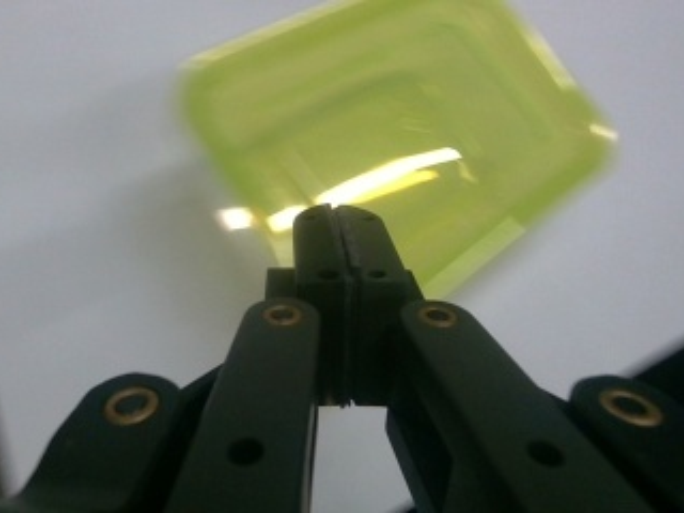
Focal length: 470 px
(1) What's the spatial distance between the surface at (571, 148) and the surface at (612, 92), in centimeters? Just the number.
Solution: 6
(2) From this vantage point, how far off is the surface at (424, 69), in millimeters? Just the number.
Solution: 240
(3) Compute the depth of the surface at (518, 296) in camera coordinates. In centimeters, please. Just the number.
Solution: 21
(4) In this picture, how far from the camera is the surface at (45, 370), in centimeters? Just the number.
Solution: 15
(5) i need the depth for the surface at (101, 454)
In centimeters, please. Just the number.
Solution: 5
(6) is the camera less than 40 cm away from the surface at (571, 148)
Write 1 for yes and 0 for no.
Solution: 1
